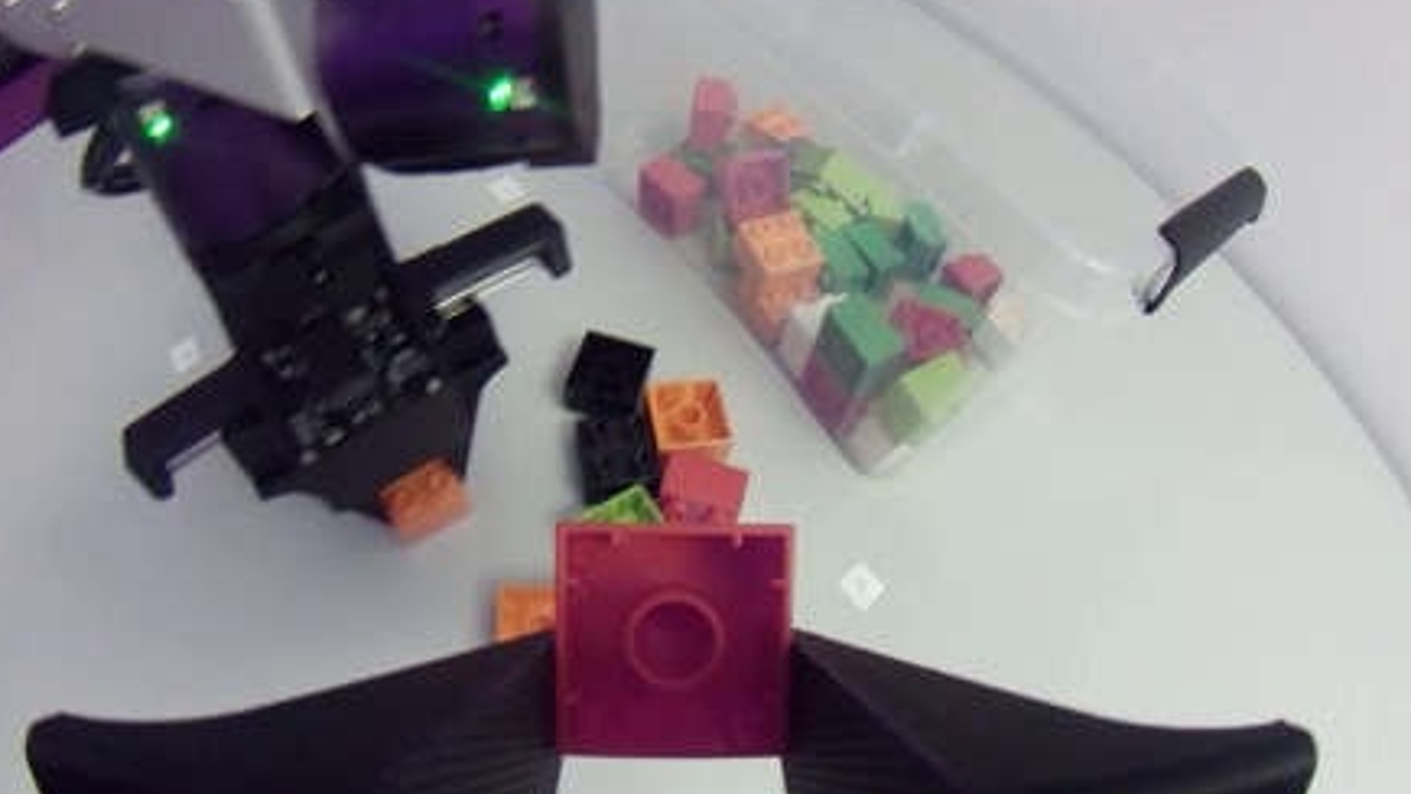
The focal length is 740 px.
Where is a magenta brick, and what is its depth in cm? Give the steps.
Pixel: (671, 590)
Edges: (672, 525), (672, 756)
Size in the image = 756 - 525 = 231 px
True size ≈ 3.2 cm
Distance from the camera = focal length · true size / size in the image = 740 · 3.2 / 231 = 10.3 cm
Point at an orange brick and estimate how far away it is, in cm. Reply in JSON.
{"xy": [427, 502], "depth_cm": 27.5}
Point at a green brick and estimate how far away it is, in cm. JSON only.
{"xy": [918, 405], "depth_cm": 27.4}
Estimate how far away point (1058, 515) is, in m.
0.334
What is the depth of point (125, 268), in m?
0.339
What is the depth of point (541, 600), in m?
0.267
